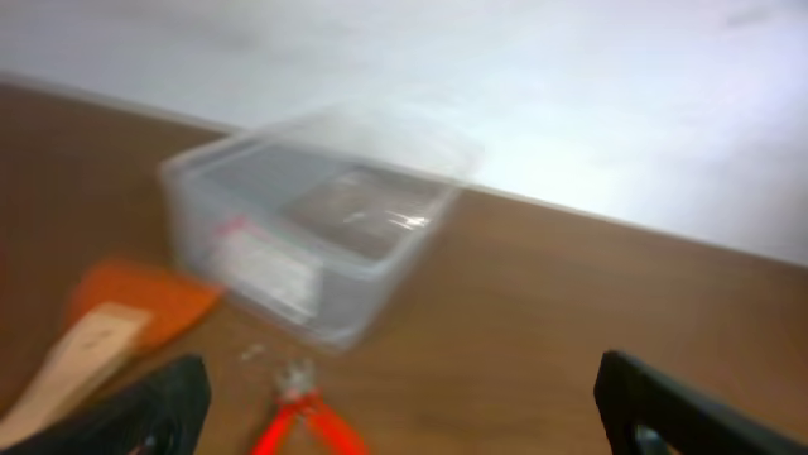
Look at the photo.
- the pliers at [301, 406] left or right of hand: left
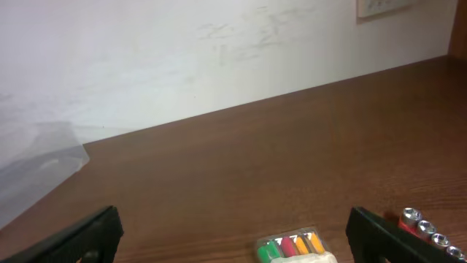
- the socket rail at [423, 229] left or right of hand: right
